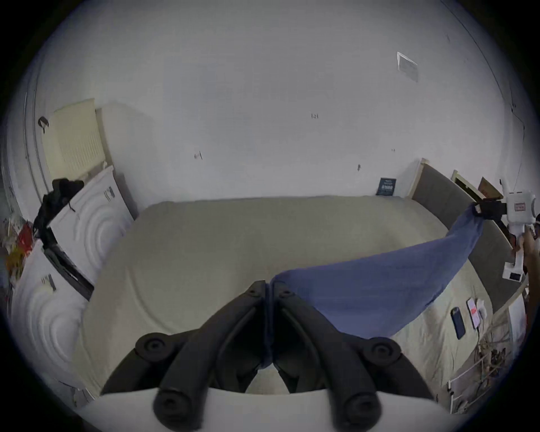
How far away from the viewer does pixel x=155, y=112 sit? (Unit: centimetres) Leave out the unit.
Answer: 60.8
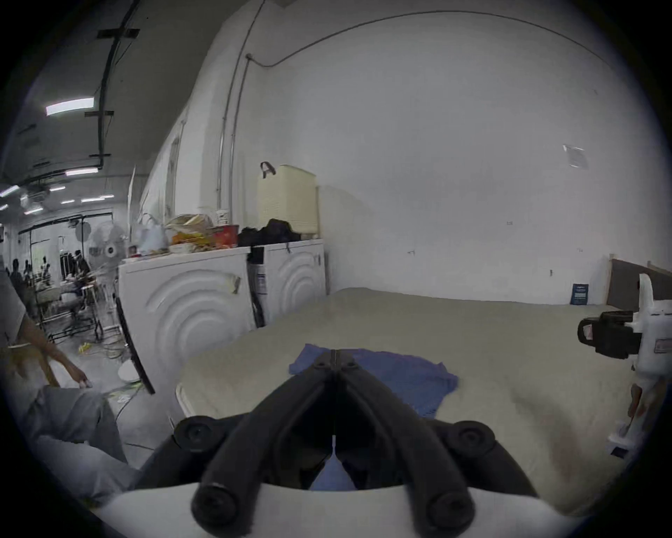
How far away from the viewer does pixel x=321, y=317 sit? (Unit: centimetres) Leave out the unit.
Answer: 88.7
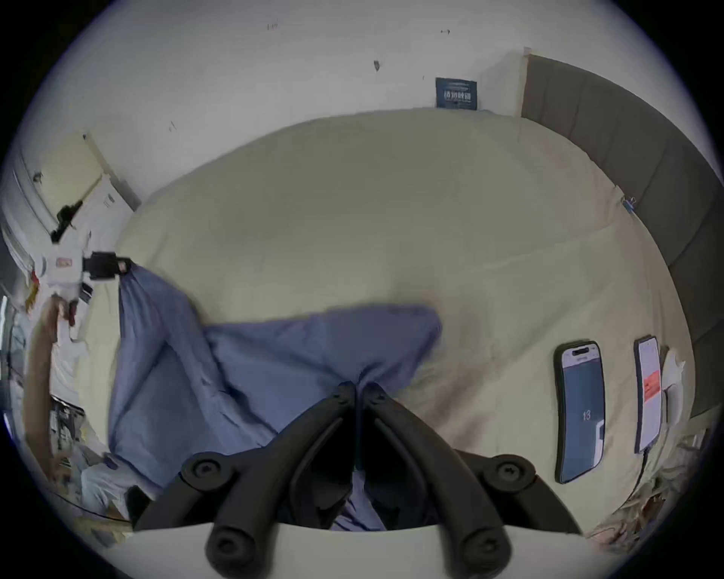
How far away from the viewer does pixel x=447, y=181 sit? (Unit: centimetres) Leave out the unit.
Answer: 29.8
